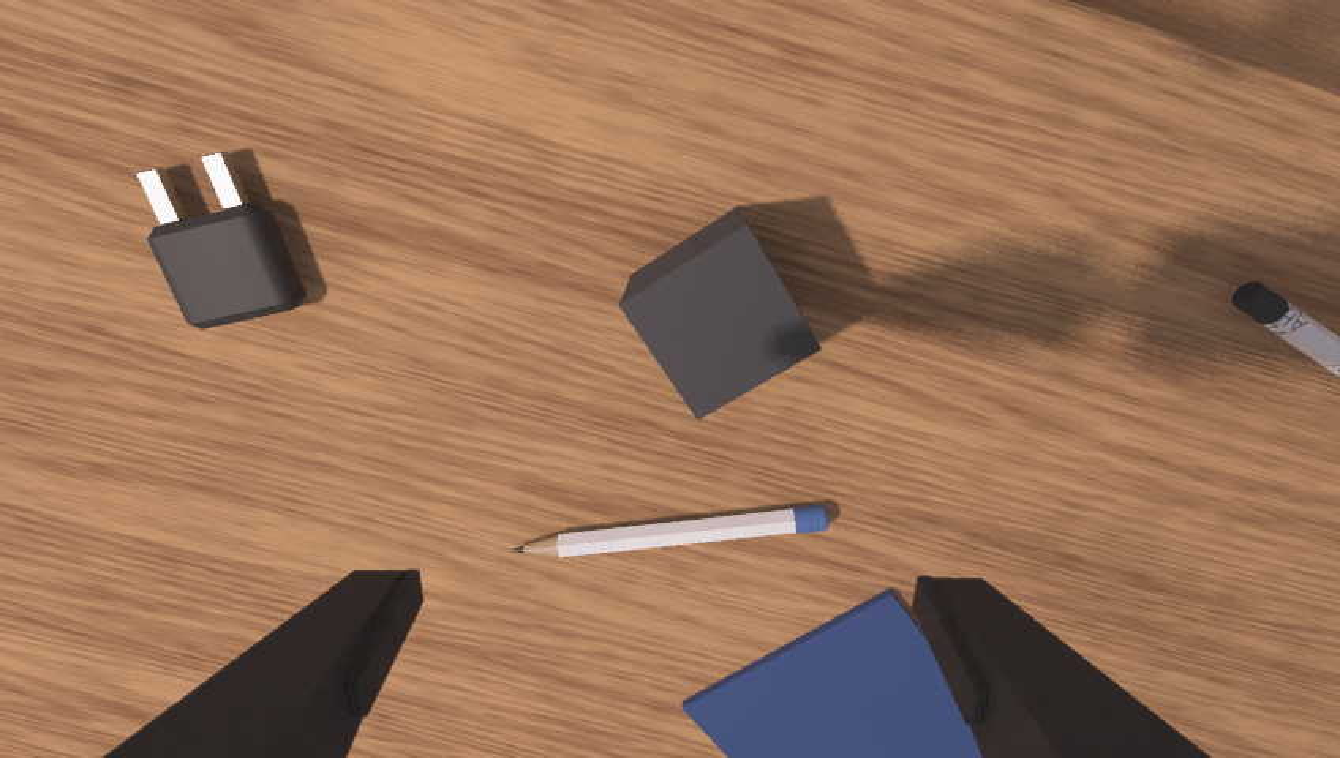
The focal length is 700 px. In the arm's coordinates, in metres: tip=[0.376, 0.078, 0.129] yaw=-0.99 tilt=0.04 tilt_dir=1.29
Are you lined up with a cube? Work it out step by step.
Cube: at (718, 315)
Spot straight below the gripper: (680, 366)
Gap right in the image ≈ 0.011 m
Gap up in the image ≈ 0.014 m
Image right, in the arm's axes = (cos(yaw), sin(yaw)) = (cos(-0.99), sin(-0.99)) = (0.549, -0.836)
Image up, in the arm's axes = (-sin(yaw), cos(yaw)) = (0.836, 0.549)
Move = gap right · image right + gap up · image up = 0.011 · (0.549, -0.836) + 0.014 · (0.836, 0.549) = (0.018, -0.002) m
Goal = tip + move = (0.376, 0.078) + (0.018, -0.002) = (0.394, 0.076) m
Length of the move = √(0.018² + (-0.002)²) = 0.018 m
Lined up (within 0.02 m)? 0.018 < 0.02, so yes
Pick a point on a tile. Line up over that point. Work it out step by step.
Tile: at (839, 695)
Spot straight below the gripper: (680, 366)
Gap right in the image ≈ 0.067 m
Gap up in the image ≈ -0.154 m
Image right, in the arm's axes = (cos(yaw), sin(yaw)) = (cos(-0.99), sin(-0.99)) = (0.549, -0.836)
Image up, in the arm's axes = (-sin(yaw), cos(yaw)) = (0.836, 0.549)
Move = gap right · image right + gap up · image up = 0.067 · (0.549, -0.836) + (-0.154) · (0.836, 0.549) = (-0.092, -0.141) m
Goal = tip + move = (0.376, 0.078) + (-0.092, -0.141) = (0.284, -0.063) m
Length of the move = √((-0.092)² + (-0.141)²) = 0.168 m
Lined up to begin with (within 0.02 m)? 0.168 ≥ 0.02, so no
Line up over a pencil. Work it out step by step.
Pencil: at (683, 532)
Spot straight below the gripper: (680, 366)
Gap right in the image ≈ 0.002 m
Gap up in the image ≈ -0.075 m
Image right, in the arm's axes = (cos(yaw), sin(yaw)) = (cos(-0.99), sin(-0.99)) = (0.549, -0.836)
Image up, in the arm's axes = (-sin(yaw), cos(yaw)) = (0.836, 0.549)
Move = gap right · image right + gap up · image up = 0.002 · (0.549, -0.836) + (-0.075) · (0.836, 0.549) = (-0.062, -0.043) m
Goal = tip + move = (0.376, 0.078) + (-0.062, -0.043) = (0.314, 0.035) m
Length of the move = √((-0.062)² + (-0.043)²) = 0.075 m
Lined up to begin with (within 0.02 m)? 0.075 ≥ 0.02, so no
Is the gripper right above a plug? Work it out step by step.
Plug: at (222, 251)
Spot straight below the gripper: (680, 366)
Gap right in the image ≈ -0.144 m
Gap up in the image ≈ 0.025 m
Image right, in the arm's axes = (cos(yaw), sin(yaw)) = (cos(-0.99), sin(-0.99)) = (0.549, -0.836)
Image up, in the arm's axes = (-sin(yaw), cos(yaw)) = (0.836, 0.549)
Move = gap right · image right + gap up · image up = -0.144 · (0.549, -0.836) + 0.025 · (0.836, 0.549) = (-0.058, 0.134) m
Goal = tip + move = (0.376, 0.078) + (-0.058, 0.134) = (0.318, 0.212) m
Length of the move = √((-0.058)² + 0.134²) = 0.146 m
Lined up (within 0.02 m)? 0.146 ≥ 0.02, so no
